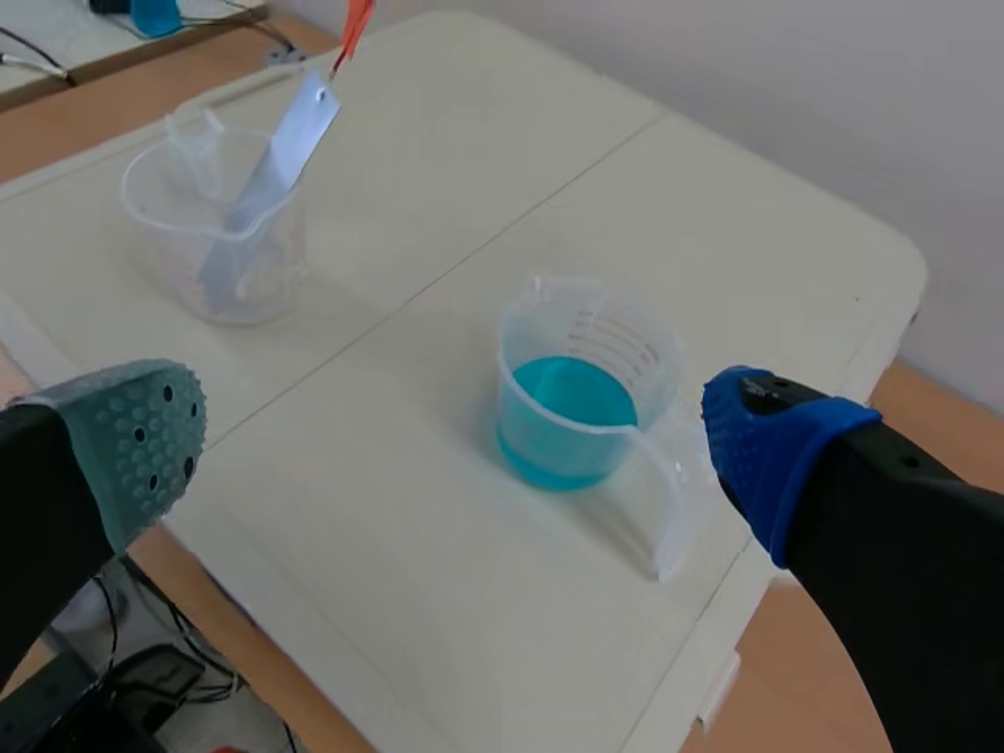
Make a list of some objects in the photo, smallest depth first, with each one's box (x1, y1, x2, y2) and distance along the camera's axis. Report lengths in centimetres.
- blue plastic object: [19, 359, 206, 552], 9.2 cm
- blue plastic object: [703, 367, 882, 568], 9.3 cm
- blue plastic object: [497, 356, 637, 491], 30.6 cm
- clear plastic measuring cup: [121, 110, 306, 325], 32.2 cm
- clear plastic measuring cup: [496, 276, 711, 579], 36.4 cm

